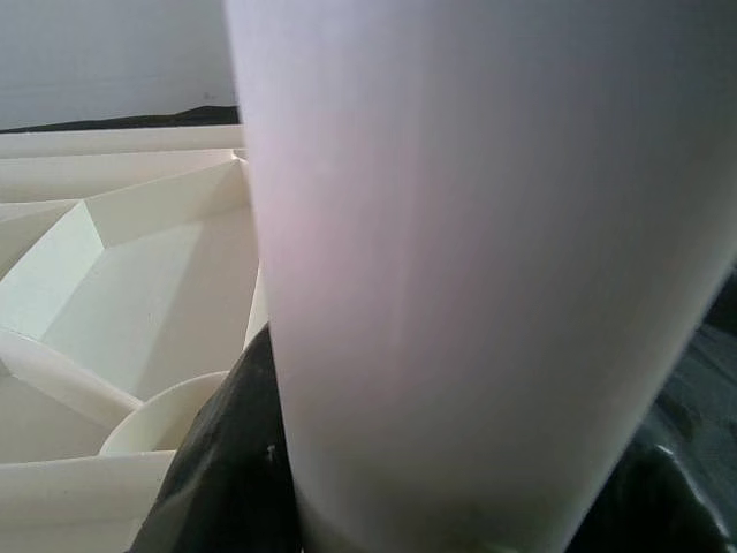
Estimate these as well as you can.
1. Need depth of point (578, 85) from the camera. Use cm. Tell me briefly.
The depth is 4.0 centimeters.
2. Looking at this photo, what's the depth of point (369, 35) (cm)? Tell me briefly.
About 4.2 centimeters.
3. depth from camera for point (522, 40)
Use cm. Tell me briefly.
It's about 3.9 centimeters away.
